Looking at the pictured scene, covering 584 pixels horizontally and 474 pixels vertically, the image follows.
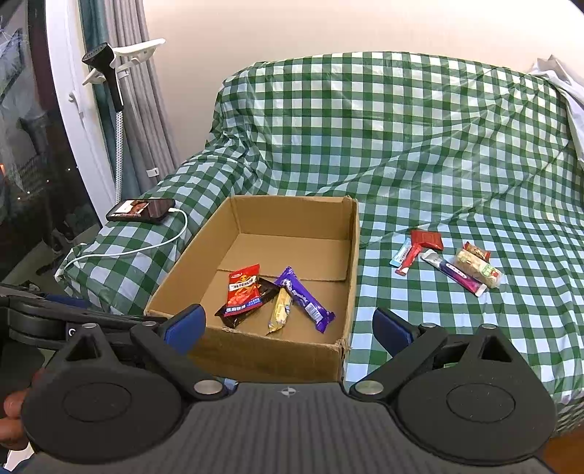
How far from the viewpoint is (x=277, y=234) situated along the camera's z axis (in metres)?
0.623

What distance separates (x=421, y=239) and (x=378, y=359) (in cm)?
32.5

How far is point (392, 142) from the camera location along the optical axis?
0.702 m

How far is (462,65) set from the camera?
0.557m

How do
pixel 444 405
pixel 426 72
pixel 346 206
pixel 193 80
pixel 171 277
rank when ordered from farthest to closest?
pixel 193 80 > pixel 426 72 > pixel 346 206 > pixel 171 277 > pixel 444 405

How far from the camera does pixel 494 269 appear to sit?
441 millimetres

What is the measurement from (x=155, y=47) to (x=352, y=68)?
0.601 m

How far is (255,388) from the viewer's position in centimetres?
5.7

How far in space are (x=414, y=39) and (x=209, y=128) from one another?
866 mm

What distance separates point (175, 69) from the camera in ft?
2.960

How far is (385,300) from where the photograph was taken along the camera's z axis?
472 mm

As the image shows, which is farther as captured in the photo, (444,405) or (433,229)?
(433,229)

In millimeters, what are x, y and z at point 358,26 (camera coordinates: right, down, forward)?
(223, -701, 650)

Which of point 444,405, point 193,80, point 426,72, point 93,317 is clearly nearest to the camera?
point 444,405

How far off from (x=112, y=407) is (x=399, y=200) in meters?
0.733

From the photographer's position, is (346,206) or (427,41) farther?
(427,41)

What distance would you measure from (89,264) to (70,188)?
0.964 m

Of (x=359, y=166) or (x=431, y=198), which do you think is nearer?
(x=431, y=198)

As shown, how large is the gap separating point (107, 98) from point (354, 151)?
35.69 inches

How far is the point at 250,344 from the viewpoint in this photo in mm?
308

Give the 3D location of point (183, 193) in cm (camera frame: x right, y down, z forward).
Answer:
(-24.2, -11.6, 58.9)

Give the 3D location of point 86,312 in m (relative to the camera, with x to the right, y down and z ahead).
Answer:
(-0.116, 0.039, 0.122)

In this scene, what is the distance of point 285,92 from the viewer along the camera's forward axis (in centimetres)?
73.8
